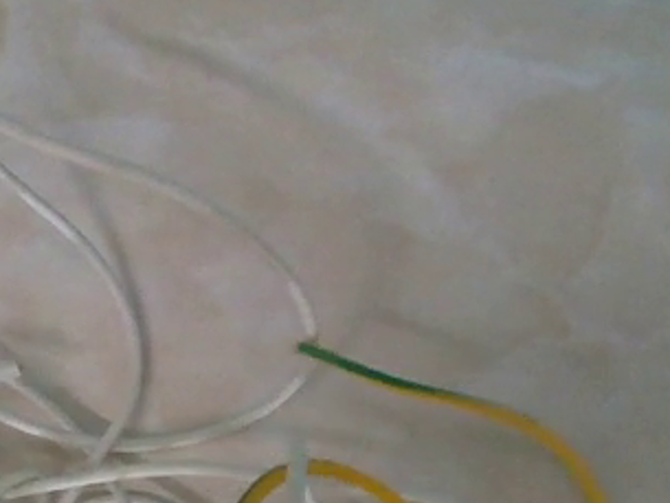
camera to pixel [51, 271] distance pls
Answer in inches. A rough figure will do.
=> around 5 in
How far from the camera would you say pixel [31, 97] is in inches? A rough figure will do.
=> around 5 in
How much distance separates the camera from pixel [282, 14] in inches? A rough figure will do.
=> around 5 in
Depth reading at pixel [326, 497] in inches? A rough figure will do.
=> around 5 in
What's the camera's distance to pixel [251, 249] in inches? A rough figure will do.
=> around 5 in
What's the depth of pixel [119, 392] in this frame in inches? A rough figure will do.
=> around 5 in
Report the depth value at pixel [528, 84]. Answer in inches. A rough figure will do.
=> around 5 in
